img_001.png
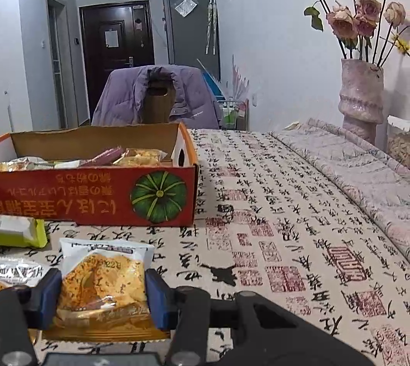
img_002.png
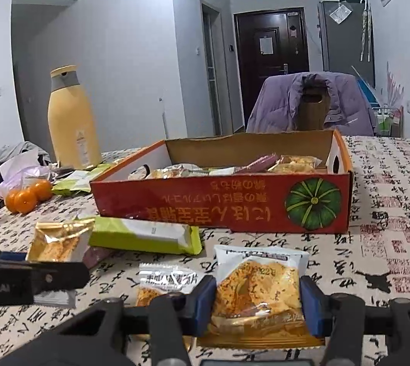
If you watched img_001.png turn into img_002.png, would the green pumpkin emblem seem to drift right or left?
right
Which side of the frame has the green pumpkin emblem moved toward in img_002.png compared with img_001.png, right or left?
right
